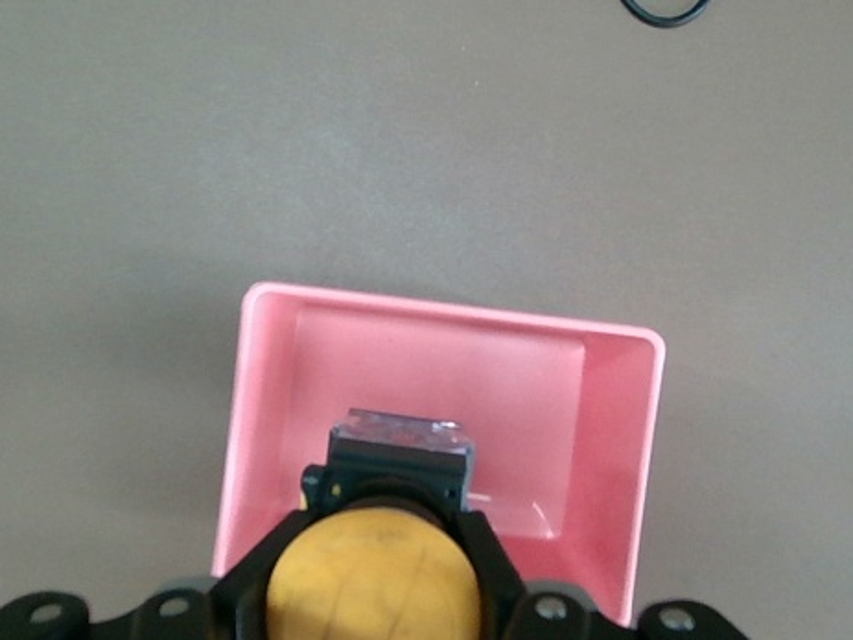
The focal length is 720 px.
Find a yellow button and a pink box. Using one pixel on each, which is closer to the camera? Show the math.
Yellow button: at (373, 609), depth ≈ 12.2 cm
Pink box: at (553, 397), depth ≈ 31.0 cm
Compare the depths: 12.2 < 31.0
Closer: yellow button
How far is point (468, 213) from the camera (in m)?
0.31
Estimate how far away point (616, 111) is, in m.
0.31
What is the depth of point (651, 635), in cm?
10.5
